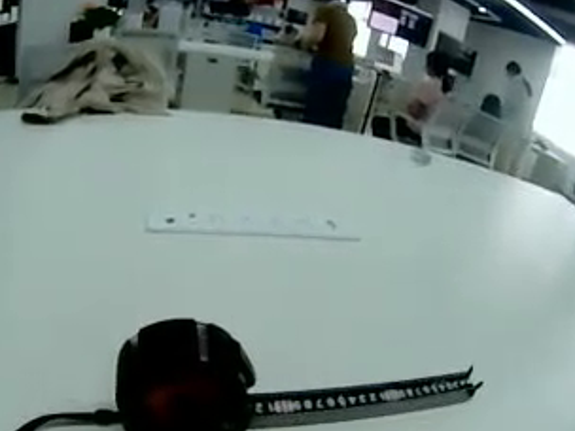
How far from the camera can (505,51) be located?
208.48 inches

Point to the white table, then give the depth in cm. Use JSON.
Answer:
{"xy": [36, 220], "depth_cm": 42.6}

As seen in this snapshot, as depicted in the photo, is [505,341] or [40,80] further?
[40,80]

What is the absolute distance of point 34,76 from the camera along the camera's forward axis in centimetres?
96.7

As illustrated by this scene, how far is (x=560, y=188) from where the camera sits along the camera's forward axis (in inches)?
160.21

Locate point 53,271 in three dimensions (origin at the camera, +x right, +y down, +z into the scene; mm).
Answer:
(-237, 50, 355)

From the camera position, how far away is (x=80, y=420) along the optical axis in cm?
22.5

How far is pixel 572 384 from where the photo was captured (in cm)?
39.5

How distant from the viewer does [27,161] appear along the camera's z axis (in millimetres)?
569

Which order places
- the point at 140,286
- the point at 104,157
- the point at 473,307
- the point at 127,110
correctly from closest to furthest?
the point at 140,286 → the point at 473,307 → the point at 104,157 → the point at 127,110

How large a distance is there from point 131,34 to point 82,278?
2.936 meters

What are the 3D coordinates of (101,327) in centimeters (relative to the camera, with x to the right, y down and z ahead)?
(-16.0, 9.4, 30.8)

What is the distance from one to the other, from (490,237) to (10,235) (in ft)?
2.698

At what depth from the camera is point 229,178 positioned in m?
0.652

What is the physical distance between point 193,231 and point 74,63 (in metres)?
0.844

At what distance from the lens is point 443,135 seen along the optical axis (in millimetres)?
3018

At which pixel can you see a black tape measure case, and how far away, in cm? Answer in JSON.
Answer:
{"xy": [188, 379], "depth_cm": 20.4}

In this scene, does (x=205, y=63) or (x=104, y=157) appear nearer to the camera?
(x=104, y=157)

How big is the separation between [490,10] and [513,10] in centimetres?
57.8
